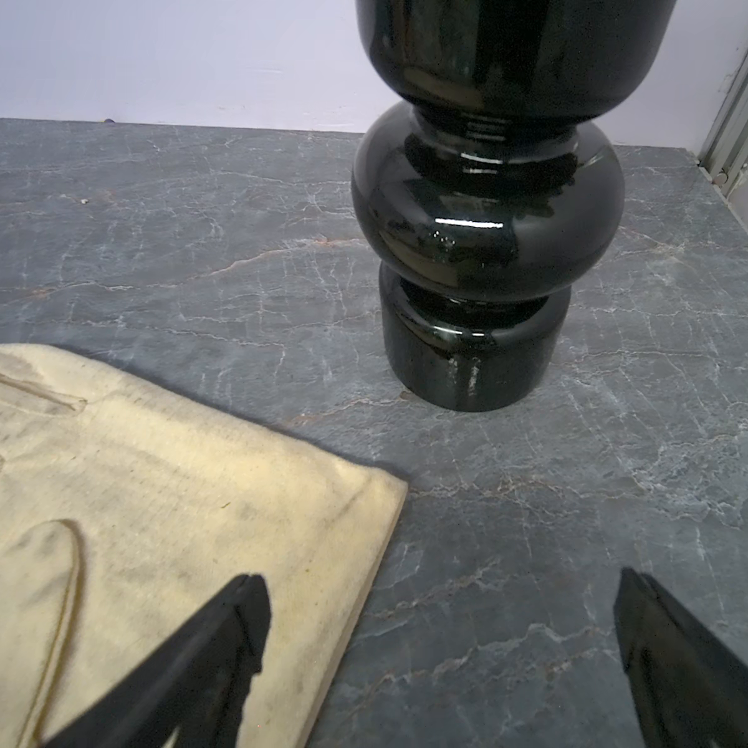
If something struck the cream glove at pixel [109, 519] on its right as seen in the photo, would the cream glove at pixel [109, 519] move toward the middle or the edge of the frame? the edge
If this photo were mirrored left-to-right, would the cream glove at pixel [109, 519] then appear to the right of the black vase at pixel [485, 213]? yes
